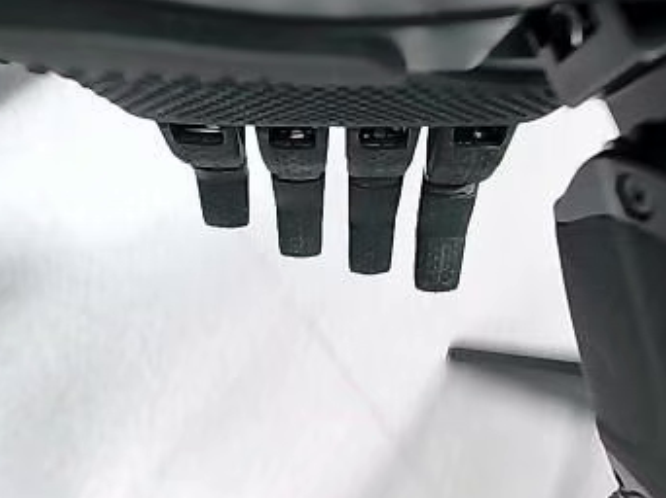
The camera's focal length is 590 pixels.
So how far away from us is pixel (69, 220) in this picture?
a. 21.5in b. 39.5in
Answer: a
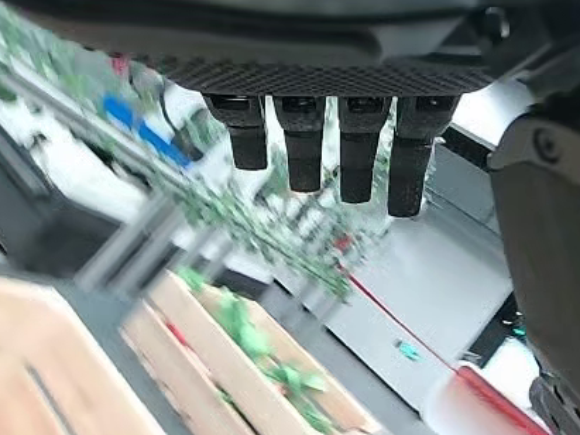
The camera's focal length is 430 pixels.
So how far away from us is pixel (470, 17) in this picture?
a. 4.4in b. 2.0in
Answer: b
